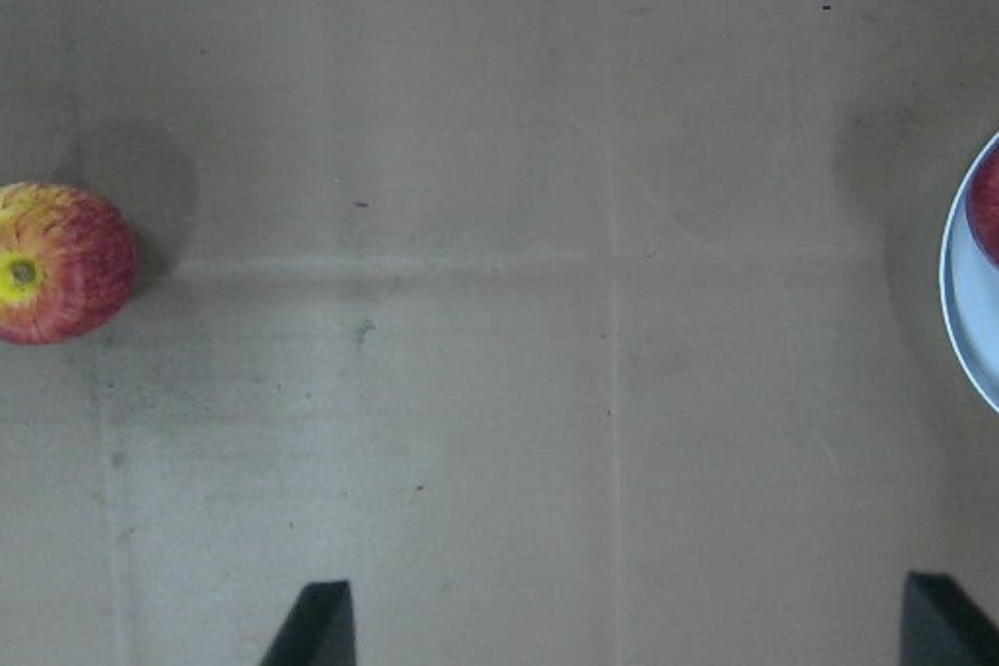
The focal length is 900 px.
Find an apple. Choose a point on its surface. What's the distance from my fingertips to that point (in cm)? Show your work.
Where the fingertips would meet: at (622, 601), depth ≈ 16.0 cm
Apple: at (45, 256), depth ≈ 37.4 cm
Ahead = object depth − fingertip depth = 37.4 − 16.0 = 21.4 cm
Right of the fingertips ≈ -22.4 cm
Down from the fingertips ≈ -6.7 cm
Distance = √(ahead² + right² + down²) = √(21.4² + (-22.4)² + (-6.7)²) = 31.7 cm
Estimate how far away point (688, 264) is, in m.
0.435
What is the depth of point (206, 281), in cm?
43.6
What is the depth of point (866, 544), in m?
0.449
